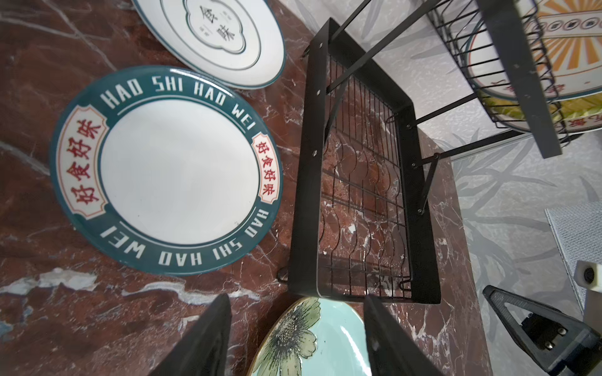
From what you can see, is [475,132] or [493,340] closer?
[493,340]

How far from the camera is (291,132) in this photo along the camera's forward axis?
334mm

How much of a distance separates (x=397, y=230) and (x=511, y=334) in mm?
211

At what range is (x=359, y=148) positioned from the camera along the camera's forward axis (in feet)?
1.449

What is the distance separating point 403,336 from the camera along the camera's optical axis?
0.230 feet

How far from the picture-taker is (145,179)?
7.73 inches

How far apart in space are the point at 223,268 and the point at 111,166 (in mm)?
135

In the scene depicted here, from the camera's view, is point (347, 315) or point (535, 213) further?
point (535, 213)

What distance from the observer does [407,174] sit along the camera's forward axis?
460 millimetres

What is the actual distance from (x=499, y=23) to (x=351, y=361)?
362 millimetres

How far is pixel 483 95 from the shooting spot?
0.285 meters

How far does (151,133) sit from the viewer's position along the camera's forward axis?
8.16 inches

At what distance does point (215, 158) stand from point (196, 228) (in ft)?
0.253

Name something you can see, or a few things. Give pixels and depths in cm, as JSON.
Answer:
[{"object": "lettered-rim plate", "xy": [176, 173], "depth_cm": 21.4}, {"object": "mint plate", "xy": [313, 338], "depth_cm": 25.9}]

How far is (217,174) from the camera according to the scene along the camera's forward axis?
23.9 centimetres

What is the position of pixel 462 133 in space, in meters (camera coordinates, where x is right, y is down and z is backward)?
(0.575, -0.180, -0.744)

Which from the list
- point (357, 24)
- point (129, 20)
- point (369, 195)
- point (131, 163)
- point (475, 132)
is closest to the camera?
point (131, 163)

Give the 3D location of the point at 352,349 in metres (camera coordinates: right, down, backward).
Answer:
(0.072, 0.206, -0.285)
